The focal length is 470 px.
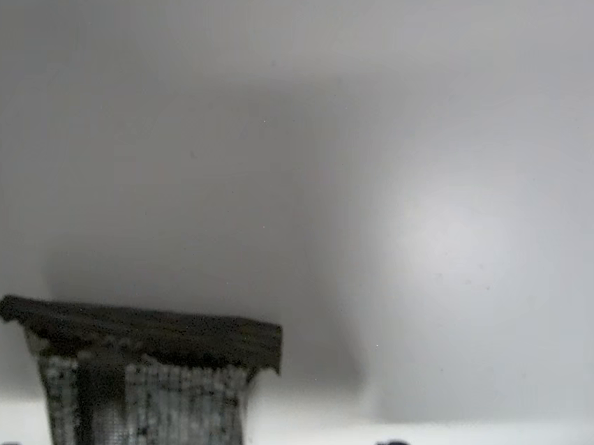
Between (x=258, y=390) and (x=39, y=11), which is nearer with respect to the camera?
(x=39, y=11)

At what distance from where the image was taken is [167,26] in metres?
0.07

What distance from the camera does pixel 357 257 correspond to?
96mm

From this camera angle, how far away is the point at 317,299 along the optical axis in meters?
0.10

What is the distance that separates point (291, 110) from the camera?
0.08 meters

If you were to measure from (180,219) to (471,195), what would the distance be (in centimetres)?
5.3

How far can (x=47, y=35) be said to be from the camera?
72 mm

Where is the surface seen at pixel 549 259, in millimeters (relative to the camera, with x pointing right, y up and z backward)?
(45, -6, -102)

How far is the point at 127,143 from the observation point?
0.264 feet

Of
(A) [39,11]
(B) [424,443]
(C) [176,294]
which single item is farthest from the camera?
(B) [424,443]

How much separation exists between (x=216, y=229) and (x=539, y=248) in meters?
0.06

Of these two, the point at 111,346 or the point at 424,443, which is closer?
the point at 111,346

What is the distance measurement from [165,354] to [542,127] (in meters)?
0.08

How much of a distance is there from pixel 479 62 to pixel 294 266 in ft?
0.15

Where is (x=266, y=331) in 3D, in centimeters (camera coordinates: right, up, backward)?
(-0.7, -2.1, -9.8)

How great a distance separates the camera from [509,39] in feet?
0.28

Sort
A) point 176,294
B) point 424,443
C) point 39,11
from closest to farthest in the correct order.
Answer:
1. point 39,11
2. point 176,294
3. point 424,443

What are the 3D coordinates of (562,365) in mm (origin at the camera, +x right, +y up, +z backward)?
(52, -27, -112)

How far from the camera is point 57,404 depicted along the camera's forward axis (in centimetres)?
8.8

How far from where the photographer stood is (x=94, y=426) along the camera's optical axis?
92 mm

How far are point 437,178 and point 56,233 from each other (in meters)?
0.07

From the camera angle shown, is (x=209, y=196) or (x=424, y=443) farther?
(x=424, y=443)

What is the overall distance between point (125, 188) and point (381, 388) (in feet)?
0.22
